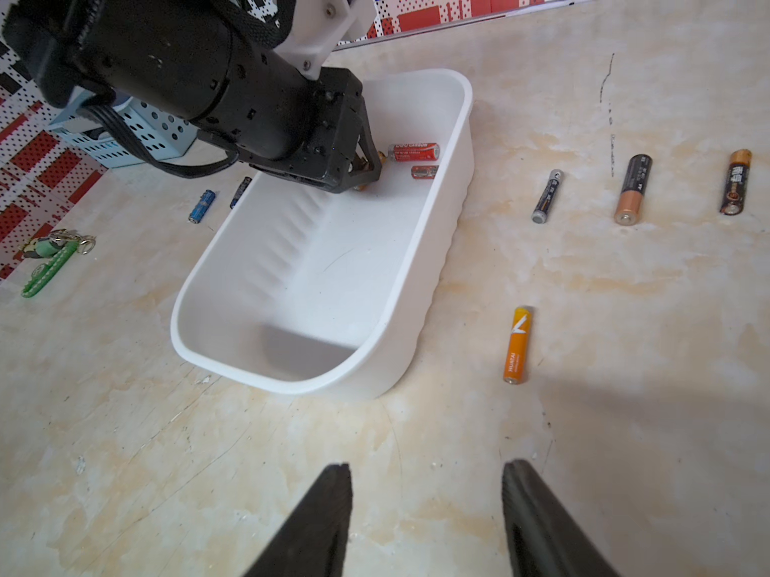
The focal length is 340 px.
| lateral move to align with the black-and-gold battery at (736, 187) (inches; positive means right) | 7.4 |
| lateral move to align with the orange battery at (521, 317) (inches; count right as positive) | 2.3 |
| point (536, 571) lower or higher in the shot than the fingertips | lower |
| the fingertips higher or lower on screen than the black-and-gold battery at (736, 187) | lower |
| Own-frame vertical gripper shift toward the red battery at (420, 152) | up |
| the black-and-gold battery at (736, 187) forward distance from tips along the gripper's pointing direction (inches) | 5.9 |
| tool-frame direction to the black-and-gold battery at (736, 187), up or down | up |
